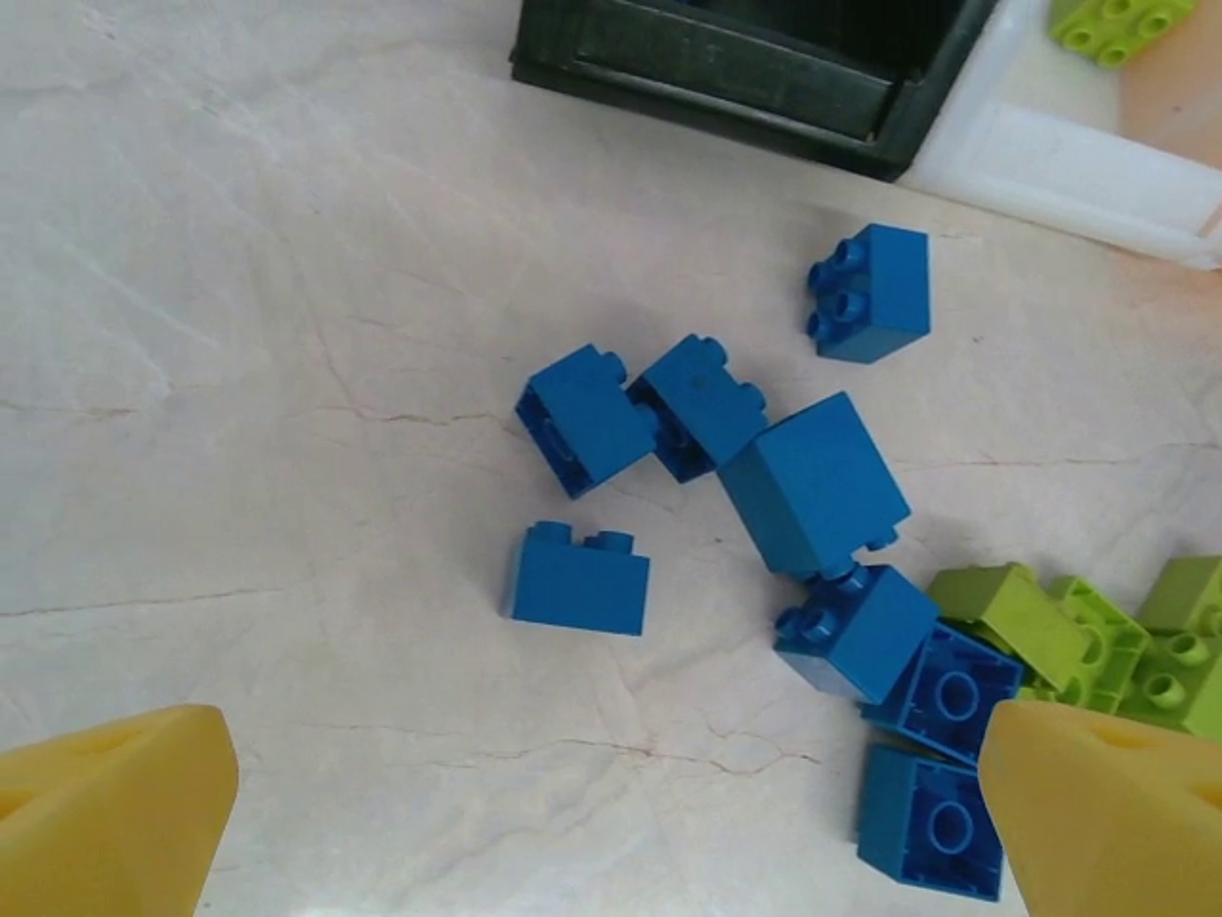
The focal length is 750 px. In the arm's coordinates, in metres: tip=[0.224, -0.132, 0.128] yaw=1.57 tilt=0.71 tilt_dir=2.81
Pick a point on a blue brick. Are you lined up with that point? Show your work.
Blue brick: pixel (587, 587)
Where the gripper would land if it went straight down: (490, 682)
Error right in the picture ≈ 0.018 m
Error up in the picture ≈ 0.024 m
Picture right, in the arm's axes = (cos(yaw), sin(yaw)) = (cos(1.57), sin(1.57)) = (0.001, 1.000)
Picture up, in the arm's axes = (-sin(yaw), cos(yaw)) = (-1.000, 0.001)
Move = error right × picture right + error up × picture up = 0.018 × (0.001, 1.000) + 0.024 × (-1.000, 0.001) = (-0.024, 0.018) m
Target = tip + move = (0.224, -0.132) + (-0.024, 0.018) = (0.200, -0.114) m
Distance to move = √((-0.024)² + 0.018²) = 0.030 m
Lined up (within 0.02 m)? 0.030 ≥ 0.02, so no
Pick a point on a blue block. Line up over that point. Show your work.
Blue block: pixel (871, 287)
Where the gripper would land if it went straight down: (490, 682)
Error right in the picture ≈ 0.100 m
Error up in the picture ≈ 0.107 m
Picture right, in the arm's axes = (cos(yaw), sin(yaw)) = (cos(1.57), sin(1.57)) = (0.001, 1.000)
Picture up, in the arm's axes = (-sin(yaw), cos(yaw)) = (-1.000, 0.001)
Move = error right × picture right + error up × picture up = 0.100 × (0.001, 1.000) + 0.107 × (-1.000, 0.001) = (-0.107, 0.100) m
Target = tip + move = (0.224, -0.132) + (-0.107, 0.100) = (0.117, -0.032) m
Distance to move = √((-0.107)² + 0.100²) = 0.146 m
Already lined up (within 0.02 m)? 0.146 ≥ 0.02, so no
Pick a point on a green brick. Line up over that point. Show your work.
Green brick: pixel (999, 602)
Where the gripper would land if it went straight down: (490, 682)
Error right in the picture ≈ 0.133 m
Error up in the picture ≈ 0.020 m
Picture right, in the arm's axes = (cos(yaw), sin(yaw)) = (cos(1.57), sin(1.57)) = (0.001, 1.000)
Picture up, in the arm's axes = (-sin(yaw), cos(yaw)) = (-1.000, 0.001)
Move = error right × picture right + error up × picture up = 0.133 × (0.001, 1.000) + 0.020 × (-1.000, 0.001) = (-0.020, 0.133) m
Target = tip + move = (0.224, -0.132) + (-0.020, 0.133) = (0.204, 0.001) m
Distance to move = √((-0.020)² + 0.133²) = 0.134 m
Already lined up (within 0.02 m)? 0.134 ≥ 0.02, so no
